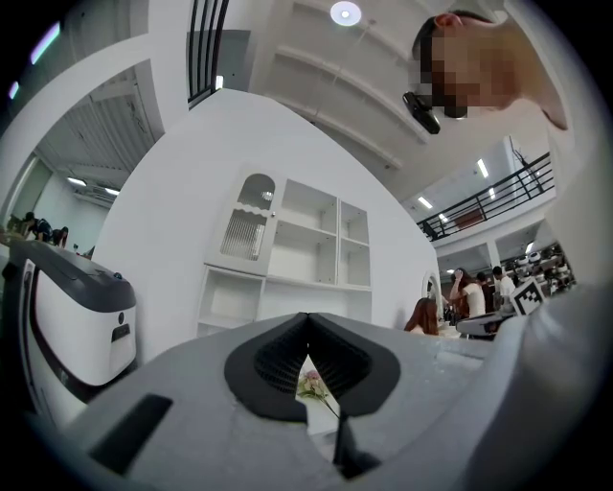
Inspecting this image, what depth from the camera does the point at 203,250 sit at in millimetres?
786

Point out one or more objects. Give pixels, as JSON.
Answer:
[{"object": "pink flower", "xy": [311, 385]}]

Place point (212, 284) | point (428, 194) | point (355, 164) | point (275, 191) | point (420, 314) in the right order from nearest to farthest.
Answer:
1. point (212, 284)
2. point (275, 191)
3. point (420, 314)
4. point (355, 164)
5. point (428, 194)

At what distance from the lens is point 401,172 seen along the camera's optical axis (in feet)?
16.428

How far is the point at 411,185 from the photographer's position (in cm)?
483.5

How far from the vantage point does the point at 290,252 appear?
3.351 feet

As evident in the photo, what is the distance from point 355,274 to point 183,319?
3.936 ft

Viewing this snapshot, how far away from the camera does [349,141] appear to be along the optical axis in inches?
185.42

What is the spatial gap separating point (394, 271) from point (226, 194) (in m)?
1.754

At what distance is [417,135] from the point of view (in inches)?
152.78

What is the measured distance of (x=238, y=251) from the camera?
26.10 inches

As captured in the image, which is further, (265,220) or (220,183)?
(220,183)

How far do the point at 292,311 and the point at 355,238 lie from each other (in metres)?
0.770

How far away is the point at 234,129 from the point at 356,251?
66.87 inches

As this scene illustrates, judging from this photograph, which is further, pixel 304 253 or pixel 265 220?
pixel 304 253

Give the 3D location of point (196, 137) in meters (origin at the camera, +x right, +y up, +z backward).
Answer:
(-1.047, 1.018, -0.984)

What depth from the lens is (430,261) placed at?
76.76 inches

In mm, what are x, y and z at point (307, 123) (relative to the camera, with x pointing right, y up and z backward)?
(18, 1759, -1731)
